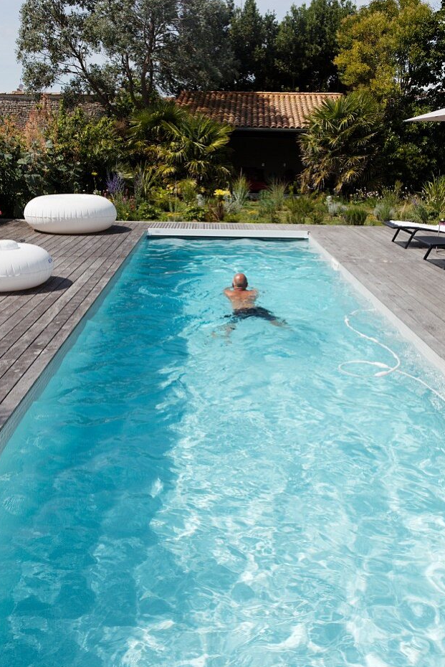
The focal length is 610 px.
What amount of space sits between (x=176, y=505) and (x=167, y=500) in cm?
8

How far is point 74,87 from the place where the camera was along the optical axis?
24679 mm

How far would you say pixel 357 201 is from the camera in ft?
56.8

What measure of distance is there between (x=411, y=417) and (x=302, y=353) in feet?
5.99

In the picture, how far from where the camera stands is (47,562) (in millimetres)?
3595

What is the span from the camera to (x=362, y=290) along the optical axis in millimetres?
8246

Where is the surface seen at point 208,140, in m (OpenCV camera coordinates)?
(-0.37, -5.32, 16.91)

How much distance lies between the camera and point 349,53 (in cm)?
2486

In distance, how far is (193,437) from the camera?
510 cm

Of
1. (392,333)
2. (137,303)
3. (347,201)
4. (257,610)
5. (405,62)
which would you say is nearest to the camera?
(257,610)

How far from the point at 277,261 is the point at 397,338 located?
460cm

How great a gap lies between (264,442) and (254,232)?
816cm

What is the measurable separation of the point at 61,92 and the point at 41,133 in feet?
40.4

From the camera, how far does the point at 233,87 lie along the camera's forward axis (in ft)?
108

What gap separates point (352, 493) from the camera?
438cm

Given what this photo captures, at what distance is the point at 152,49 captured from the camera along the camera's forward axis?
76.8 feet

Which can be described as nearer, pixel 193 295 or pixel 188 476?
pixel 188 476

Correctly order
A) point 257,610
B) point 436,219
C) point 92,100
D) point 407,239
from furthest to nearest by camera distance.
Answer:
point 92,100
point 436,219
point 407,239
point 257,610

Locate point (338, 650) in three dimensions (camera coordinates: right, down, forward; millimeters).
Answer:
(594, 1618, 3059)

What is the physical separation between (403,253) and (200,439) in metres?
6.99

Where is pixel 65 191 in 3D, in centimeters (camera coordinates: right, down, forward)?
(-362, -326, 1414)

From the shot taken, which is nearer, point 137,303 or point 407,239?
point 137,303

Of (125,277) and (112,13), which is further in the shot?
(112,13)
